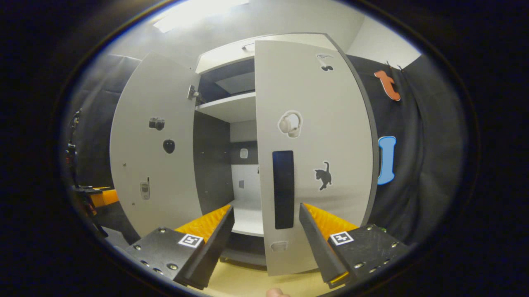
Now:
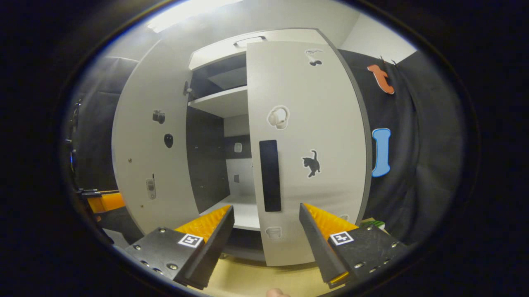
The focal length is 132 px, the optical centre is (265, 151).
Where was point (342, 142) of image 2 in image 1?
[351, 149]
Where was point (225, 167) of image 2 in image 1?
[230, 173]
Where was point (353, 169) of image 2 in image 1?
[361, 176]
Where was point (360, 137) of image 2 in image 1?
[367, 144]
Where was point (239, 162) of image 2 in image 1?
[245, 168]
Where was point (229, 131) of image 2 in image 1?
[236, 136]
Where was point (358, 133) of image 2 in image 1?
[365, 139]
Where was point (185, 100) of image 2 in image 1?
[192, 104]
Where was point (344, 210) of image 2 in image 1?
[348, 215]
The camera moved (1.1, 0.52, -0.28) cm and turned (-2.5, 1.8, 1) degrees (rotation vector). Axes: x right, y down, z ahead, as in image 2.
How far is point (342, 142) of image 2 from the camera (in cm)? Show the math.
In image 1: (351, 149)
Lens distortion: too large to triangulate
Estimated depth: about 24.8 cm
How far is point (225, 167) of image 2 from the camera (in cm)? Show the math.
In image 1: (230, 173)
Lens distortion: small
With the camera's turn undone = (230, 173) rotated by (2.5, -1.8, -1) degrees = (226, 168)
Parallax in x = 226 - 225 = 1 px, too small to triangulate
Estimated depth: about 65.8 cm
